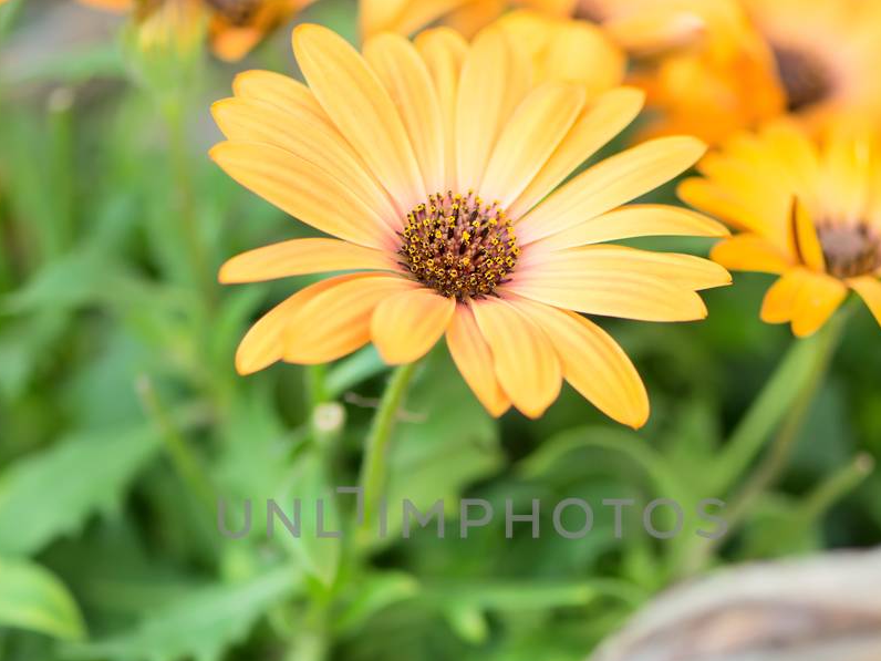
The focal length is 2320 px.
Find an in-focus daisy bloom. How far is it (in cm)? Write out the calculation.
Position in the image: (458, 217)
Endpoints: (217, 119), (702, 306)
Span in the image = √((702 − 217)² + (306 − 119)²) = 520 px
Actual span ≈ 5.3 cm
Distance = focal length × actual span ÷ span in the image = 2320 × 5.3 ÷ 520 = 23.6 cm
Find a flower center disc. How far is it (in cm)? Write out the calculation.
Position in the image: (458, 246)
Endpoints: (403, 226), (515, 265)
Span in the image = √((515 − 403)² + (265 − 226)²) = 119 px
Actual span ≈ 1.2 cm
Distance = focal length × actual span ÷ span in the image = 2320 × 1.2 ÷ 119 = 23.4 cm
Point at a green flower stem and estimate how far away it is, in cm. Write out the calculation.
Position in the image: (759, 429)
Endpoints: (692, 574), (840, 311)
Span in the image = √((840 − 692)² + (574 − 311)²) = 302 px
Actual span ≈ 3.7 cm
Distance = focal length × actual span ÷ span in the image = 2320 × 3.7 ÷ 302 = 28.4 cm
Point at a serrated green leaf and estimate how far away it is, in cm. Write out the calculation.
Position in the image: (196, 625)
Endpoints: (83, 659), (293, 584)
Span in the image = √((293 − 83)² + (659 − 584)²) = 223 px
Actual span ≈ 2.8 cm
Distance = focal length × actual span ÷ span in the image = 2320 × 2.8 ÷ 223 = 29.1 cm
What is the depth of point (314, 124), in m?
0.23
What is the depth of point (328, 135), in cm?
23.6
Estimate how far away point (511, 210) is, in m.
0.25
